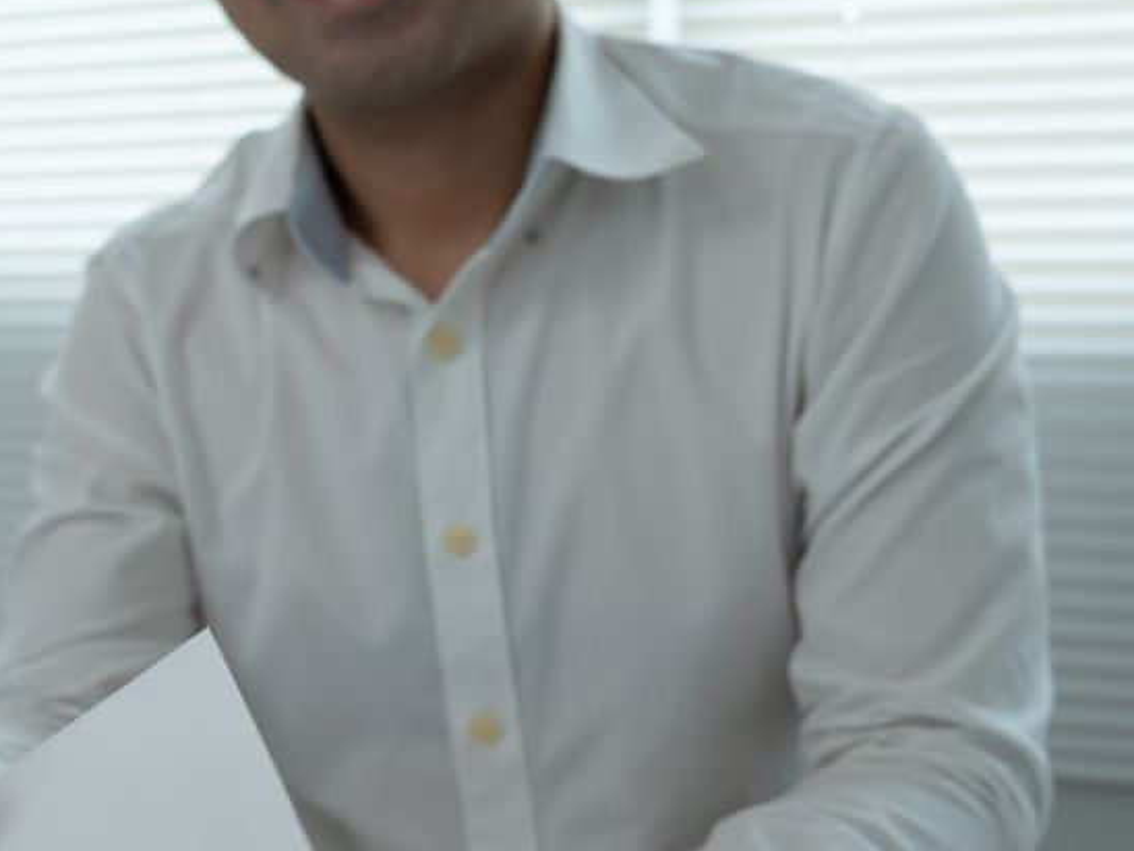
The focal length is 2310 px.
Operator: depth check: the white dress shirt vs the point at <1035, 235>, which is farther
Robot: The point at <1035, 235>.
Operator: What is the depth value of the long sleeve @ <888, 634>?
Robot: 1.10 m.
Operator: Tell me how far it is between the white dress shirt @ <590, 522> and the long sleeve @ <888, 634>.
Robot: 0.19 m.
Operator: Tell me the distance from the viewpoint to the point at <282, 572>.
Robot: 1.27 m.
Operator: distance from the point at <1035, 235> to the point at <359, 359>?
Robot: 0.58 m.
